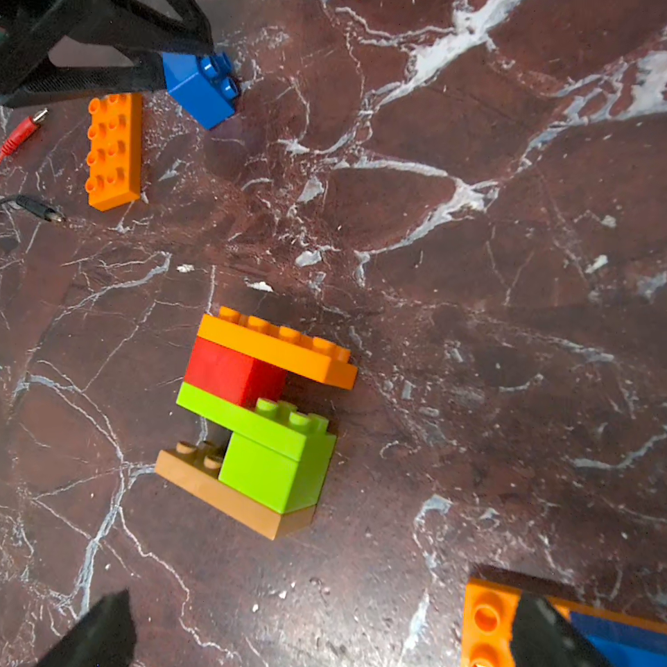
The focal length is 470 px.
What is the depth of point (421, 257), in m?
0.198
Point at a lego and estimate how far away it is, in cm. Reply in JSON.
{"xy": [308, 356], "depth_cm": 17.9}
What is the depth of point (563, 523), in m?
0.163
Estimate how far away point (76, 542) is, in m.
0.257
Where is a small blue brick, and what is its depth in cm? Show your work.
Location: (202, 85)
Opposite edges: (171, 94), (235, 79)
Size in pixels = √((235 − 171)² + (94 − 79)²) = 66 px
Physical size ≈ 3.4 cm
Depth = focal length × physical size ÷ size in pixels = 470 × 3.4 ÷ 66 = 24.2 cm
